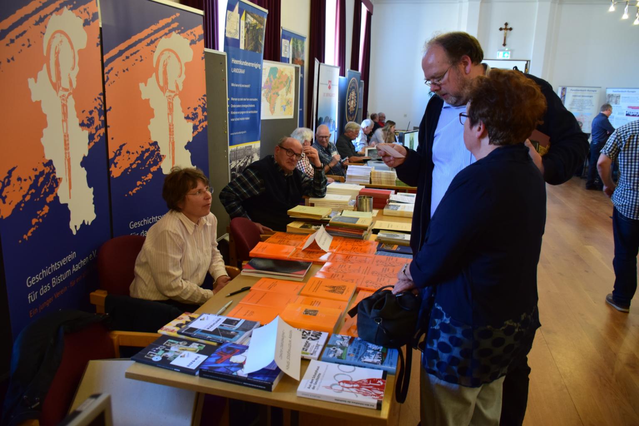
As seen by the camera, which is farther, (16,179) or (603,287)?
(603,287)

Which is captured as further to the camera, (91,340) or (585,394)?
(585,394)

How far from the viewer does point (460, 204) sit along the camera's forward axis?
1266 millimetres

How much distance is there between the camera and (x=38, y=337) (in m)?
1.47

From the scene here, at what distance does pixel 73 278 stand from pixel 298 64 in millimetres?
5217

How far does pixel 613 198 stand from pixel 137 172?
11.4 feet

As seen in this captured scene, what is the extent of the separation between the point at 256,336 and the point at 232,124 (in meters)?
3.03

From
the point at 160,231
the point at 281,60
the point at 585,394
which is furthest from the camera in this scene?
the point at 281,60

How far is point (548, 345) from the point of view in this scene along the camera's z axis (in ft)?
10.5

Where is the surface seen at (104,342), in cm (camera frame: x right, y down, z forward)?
(-82, 49, 176)

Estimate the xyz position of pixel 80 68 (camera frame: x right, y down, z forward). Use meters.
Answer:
(-1.13, -0.69, 2.20)

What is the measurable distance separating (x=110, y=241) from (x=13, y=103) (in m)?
0.82

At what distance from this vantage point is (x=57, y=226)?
2.10 metres

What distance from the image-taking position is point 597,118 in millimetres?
9734

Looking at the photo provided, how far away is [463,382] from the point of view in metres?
1.35

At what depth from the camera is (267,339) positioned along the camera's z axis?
142cm

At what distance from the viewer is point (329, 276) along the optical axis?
218 cm

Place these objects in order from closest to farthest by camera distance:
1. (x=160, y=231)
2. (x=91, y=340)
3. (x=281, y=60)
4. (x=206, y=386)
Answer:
1. (x=206, y=386)
2. (x=91, y=340)
3. (x=160, y=231)
4. (x=281, y=60)

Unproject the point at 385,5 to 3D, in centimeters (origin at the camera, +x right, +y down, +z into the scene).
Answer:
(184, -579, 1290)

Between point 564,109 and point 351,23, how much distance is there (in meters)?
9.80

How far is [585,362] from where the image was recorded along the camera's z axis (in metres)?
3.01

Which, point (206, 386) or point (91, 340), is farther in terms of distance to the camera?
point (91, 340)

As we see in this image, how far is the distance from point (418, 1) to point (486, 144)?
1279cm
